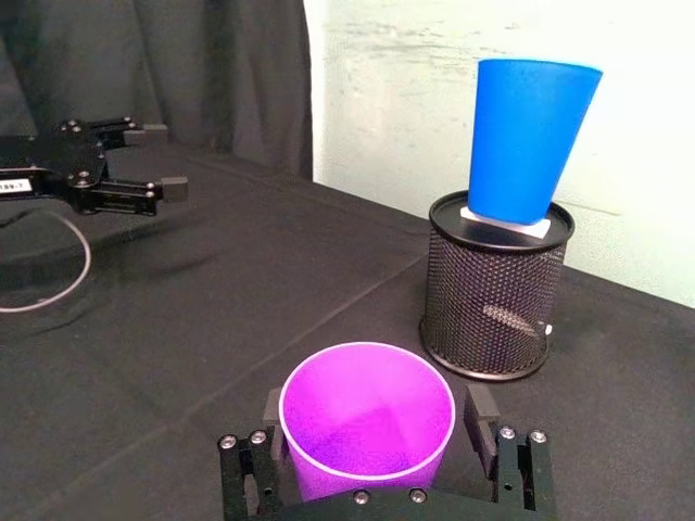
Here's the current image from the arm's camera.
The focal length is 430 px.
[request] How far back from the spot at (150,218) is the spot at (142,52) along the optical axis? In centimeters, please. Leave out the unit.
[reply] 21.2
[request] Assess if the spot at (660,366) is at a larger distance from the camera than the spot at (278,292).
[reply] nope
[request] Between the spot at (33,112) and the spot at (611,429), what's closest to the camera?
[reply] spot at (611,429)
[request] Work out how far the spot at (382,147) is from the camera's viewpoint. In centimeters, please. Leave out the unit.
[reply] 86.3
